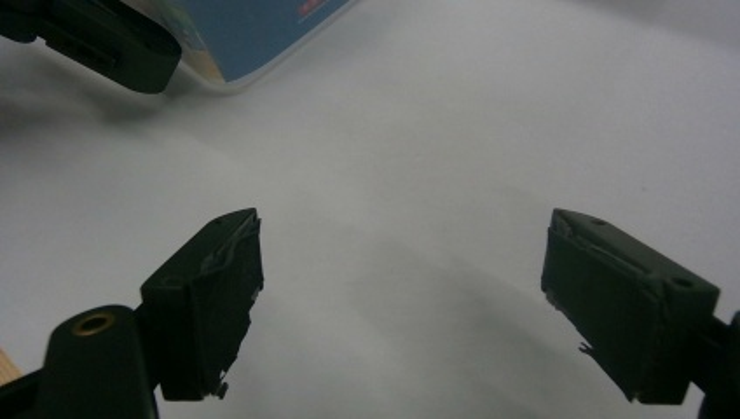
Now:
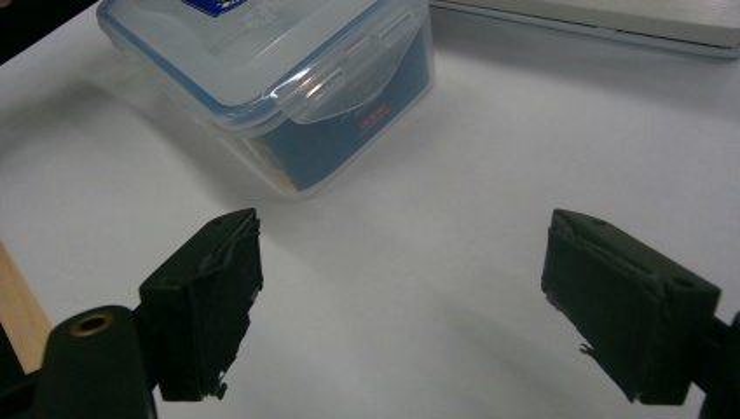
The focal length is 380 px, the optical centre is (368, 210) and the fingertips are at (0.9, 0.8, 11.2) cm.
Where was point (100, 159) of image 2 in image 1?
out of view
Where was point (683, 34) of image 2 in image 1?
out of view
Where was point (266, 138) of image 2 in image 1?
[186, 4]
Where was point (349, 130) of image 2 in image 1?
[287, 11]
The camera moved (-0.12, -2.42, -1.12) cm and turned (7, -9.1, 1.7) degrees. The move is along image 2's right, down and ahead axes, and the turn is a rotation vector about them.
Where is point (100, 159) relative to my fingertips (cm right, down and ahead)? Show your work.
In image 1: out of view, so can't triangulate
Depth: about 25.7 cm
Right of the camera: about -18.3 cm
Down from the camera: about -3.5 cm
Offset = (right, down, depth) - fingertips = (-18.3, -3.5, 25.7) - (0.9, 0.8, 11.2) = (-19.2, -4.3, 14.5) cm
Between the fingers? no
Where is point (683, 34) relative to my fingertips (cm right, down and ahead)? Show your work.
In image 1: out of view, so can't triangulate
Depth: about 18.0 cm
Right of the camera: about 15.1 cm
Down from the camera: about -8.4 cm
Offset = (right, down, depth) - fingertips = (15.1, -8.4, 18.0) - (0.9, 0.8, 11.2) = (14.2, -9.2, 6.8) cm
Between the fingers? no
